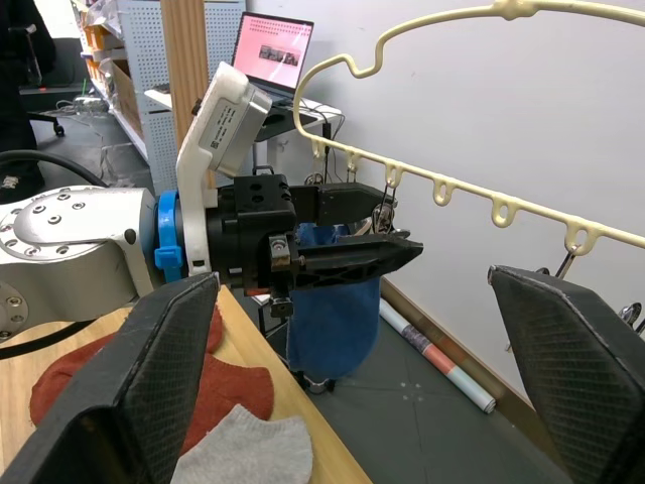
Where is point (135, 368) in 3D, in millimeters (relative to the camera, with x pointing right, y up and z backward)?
(-30, -21, -63)

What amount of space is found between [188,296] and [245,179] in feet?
0.445

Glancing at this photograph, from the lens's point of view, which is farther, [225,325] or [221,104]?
[225,325]

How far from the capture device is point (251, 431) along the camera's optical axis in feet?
1.096

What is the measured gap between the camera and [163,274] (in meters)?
0.206

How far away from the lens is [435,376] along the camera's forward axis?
119.1 cm

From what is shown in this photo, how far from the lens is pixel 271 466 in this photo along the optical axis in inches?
12.39

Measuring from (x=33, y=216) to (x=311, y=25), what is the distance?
129.1cm

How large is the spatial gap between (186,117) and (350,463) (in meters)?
0.429

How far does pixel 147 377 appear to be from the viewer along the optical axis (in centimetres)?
6.5

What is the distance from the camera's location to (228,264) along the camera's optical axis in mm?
198

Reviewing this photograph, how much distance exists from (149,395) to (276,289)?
137 mm

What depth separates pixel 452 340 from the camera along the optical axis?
46.93 inches

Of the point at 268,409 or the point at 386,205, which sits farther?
the point at 268,409

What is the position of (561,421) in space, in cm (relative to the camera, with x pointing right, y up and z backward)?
(4.7, -3.6, -7.7)

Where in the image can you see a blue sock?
(333, 318)

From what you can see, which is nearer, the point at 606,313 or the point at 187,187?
the point at 606,313

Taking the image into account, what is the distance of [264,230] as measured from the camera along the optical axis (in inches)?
7.70
